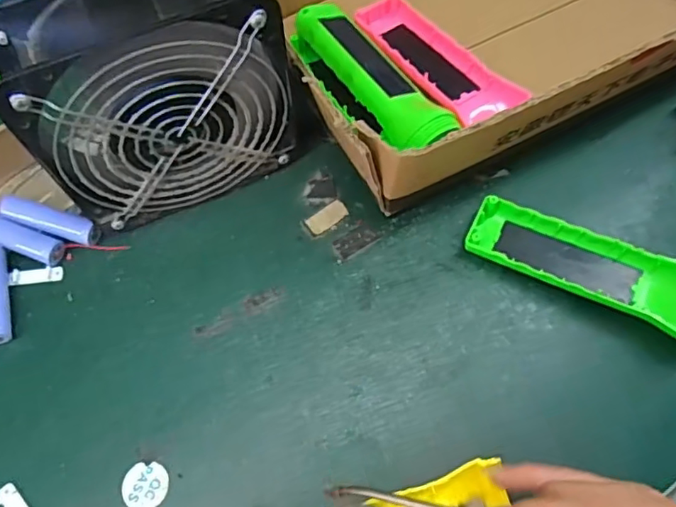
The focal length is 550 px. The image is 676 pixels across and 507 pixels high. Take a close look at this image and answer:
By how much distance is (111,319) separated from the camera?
0.36m

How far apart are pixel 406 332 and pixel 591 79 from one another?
19.0cm

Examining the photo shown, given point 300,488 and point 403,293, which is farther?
point 403,293

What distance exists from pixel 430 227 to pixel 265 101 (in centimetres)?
14.1

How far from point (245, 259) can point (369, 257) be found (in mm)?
86

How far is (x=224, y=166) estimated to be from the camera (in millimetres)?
373

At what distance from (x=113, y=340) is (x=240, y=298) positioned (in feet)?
0.28

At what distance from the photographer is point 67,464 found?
332 millimetres

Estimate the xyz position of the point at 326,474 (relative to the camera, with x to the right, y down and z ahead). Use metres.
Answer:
(-0.007, 0.131, 0.322)

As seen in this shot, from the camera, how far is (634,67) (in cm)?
35.8

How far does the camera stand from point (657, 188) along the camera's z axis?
1.319 feet

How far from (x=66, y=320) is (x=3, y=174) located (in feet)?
0.41

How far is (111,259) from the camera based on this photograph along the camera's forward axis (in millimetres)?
386

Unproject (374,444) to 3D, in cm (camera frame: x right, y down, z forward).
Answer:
(2.2, 11.5, 32.9)

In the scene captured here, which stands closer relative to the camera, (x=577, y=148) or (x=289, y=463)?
(x=289, y=463)

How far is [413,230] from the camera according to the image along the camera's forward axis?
389 millimetres

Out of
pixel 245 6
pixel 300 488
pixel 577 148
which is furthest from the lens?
pixel 577 148

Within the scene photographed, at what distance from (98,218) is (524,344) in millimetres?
291

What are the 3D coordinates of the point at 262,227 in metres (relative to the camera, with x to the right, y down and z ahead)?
(-0.054, -0.018, 0.395)

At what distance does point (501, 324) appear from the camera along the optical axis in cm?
35.9

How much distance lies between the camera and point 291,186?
1.335 ft

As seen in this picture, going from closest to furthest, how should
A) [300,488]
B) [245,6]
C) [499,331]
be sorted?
[245,6] → [300,488] → [499,331]

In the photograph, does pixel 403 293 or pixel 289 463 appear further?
pixel 403 293
